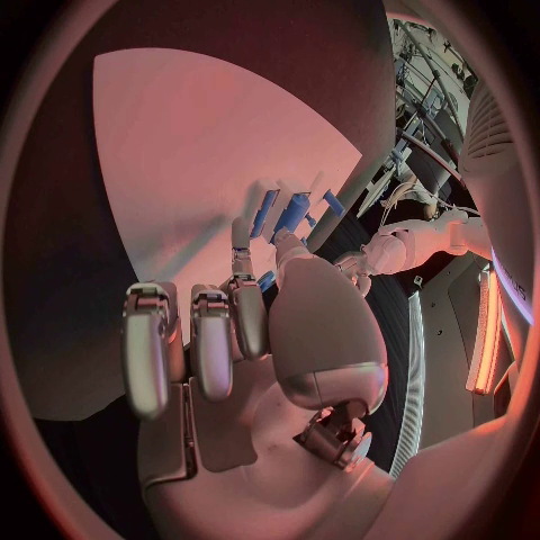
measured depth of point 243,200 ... 13.4 centimeters
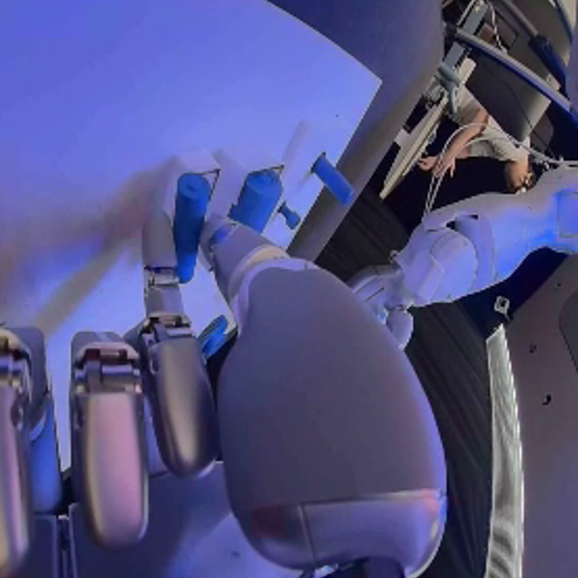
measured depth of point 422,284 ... 42.2 centimeters
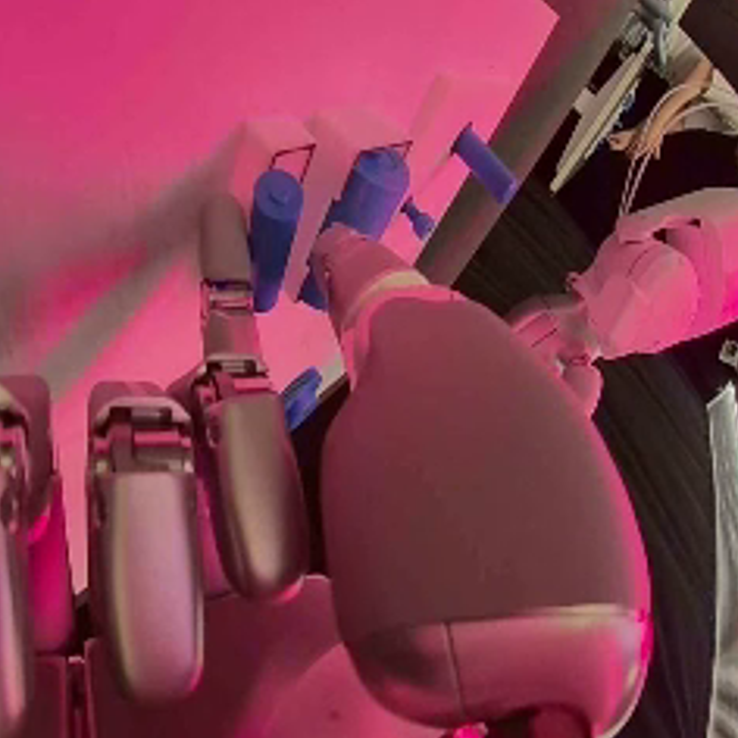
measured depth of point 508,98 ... 28.7 centimeters
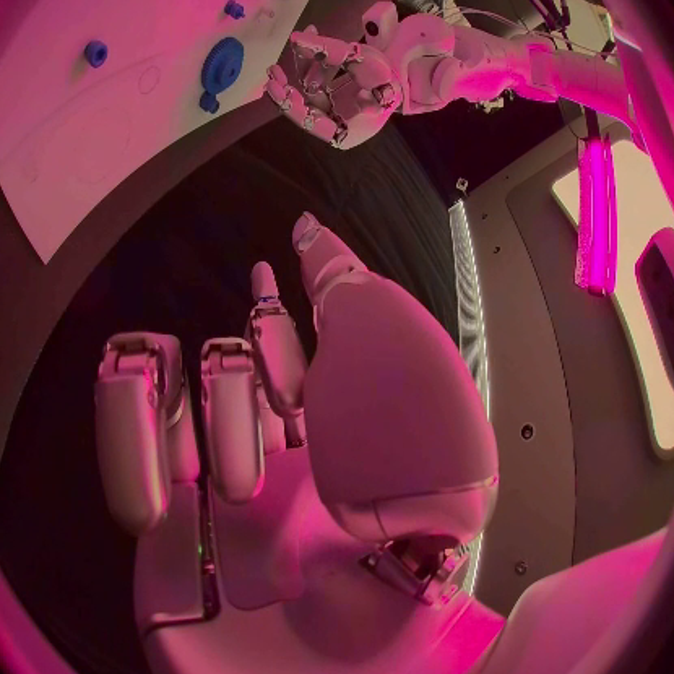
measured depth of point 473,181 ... 236.5 centimeters
